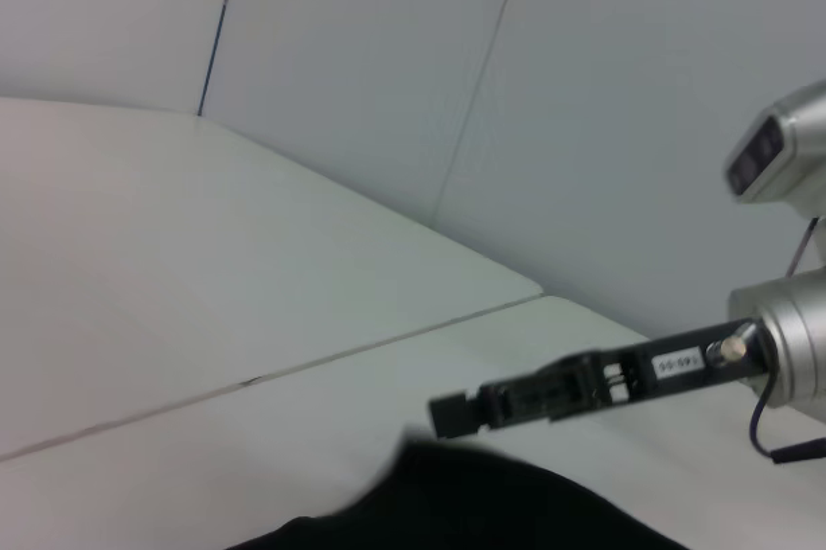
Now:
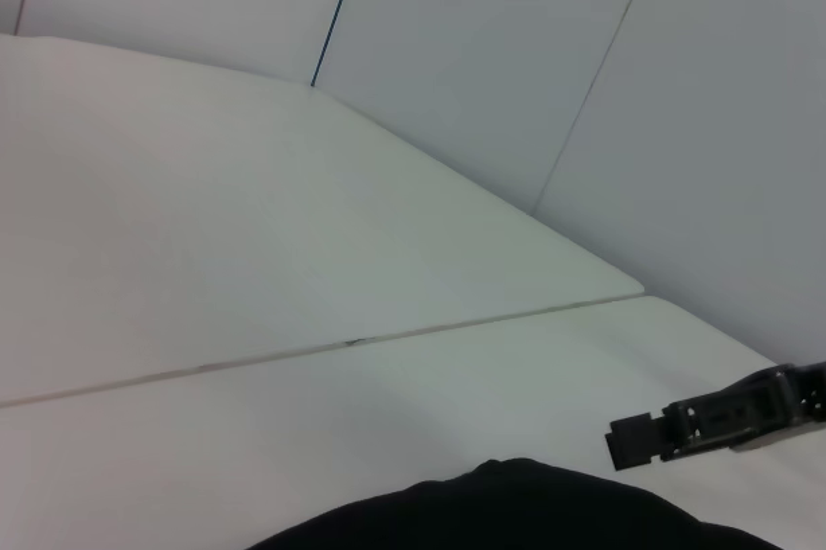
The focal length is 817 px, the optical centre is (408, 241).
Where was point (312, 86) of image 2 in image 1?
[199, 116]
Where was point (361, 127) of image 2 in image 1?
[252, 153]
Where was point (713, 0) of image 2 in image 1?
[578, 7]
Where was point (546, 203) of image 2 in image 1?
[443, 214]
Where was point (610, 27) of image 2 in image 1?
[485, 39]
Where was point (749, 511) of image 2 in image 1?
[647, 500]
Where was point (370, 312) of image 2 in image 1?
[266, 348]
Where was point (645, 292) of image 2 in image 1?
[543, 293]
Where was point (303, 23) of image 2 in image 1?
[183, 53]
